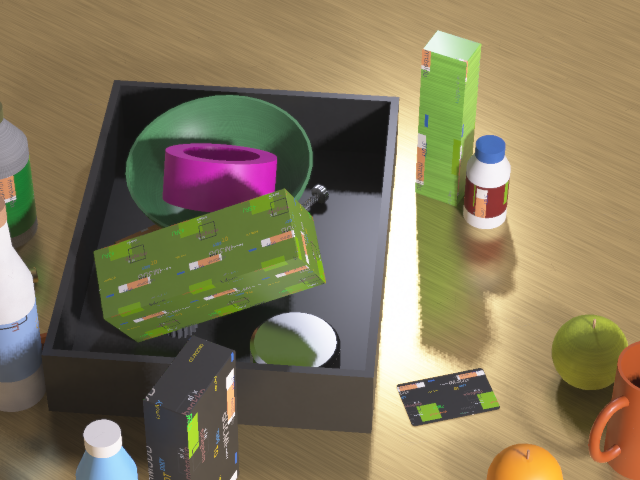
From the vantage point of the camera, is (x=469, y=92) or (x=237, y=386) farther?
(x=469, y=92)

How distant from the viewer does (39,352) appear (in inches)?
70.53

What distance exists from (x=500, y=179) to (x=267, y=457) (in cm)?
39.0

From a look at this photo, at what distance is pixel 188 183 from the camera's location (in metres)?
1.87

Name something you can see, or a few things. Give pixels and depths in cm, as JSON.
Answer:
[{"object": "can", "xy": [296, 342], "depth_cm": 182.7}, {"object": "box", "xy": [209, 266], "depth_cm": 178.9}]

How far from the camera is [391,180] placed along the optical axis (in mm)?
1939

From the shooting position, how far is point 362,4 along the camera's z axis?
89.76 inches

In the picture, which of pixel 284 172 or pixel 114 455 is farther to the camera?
pixel 284 172

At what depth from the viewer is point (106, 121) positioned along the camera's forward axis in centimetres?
200.4

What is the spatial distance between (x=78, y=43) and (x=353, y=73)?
31.6 cm

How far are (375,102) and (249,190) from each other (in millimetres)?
222

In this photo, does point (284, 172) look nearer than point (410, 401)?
No

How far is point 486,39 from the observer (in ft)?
7.32

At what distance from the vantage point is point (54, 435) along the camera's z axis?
5.878ft

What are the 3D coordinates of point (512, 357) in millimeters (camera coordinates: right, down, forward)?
(184, 112, 1867)

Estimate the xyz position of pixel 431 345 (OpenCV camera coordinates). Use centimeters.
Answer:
(10.7, 10.1, 187.8)

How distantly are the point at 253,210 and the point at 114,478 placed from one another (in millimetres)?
318

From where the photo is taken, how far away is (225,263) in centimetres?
178.4
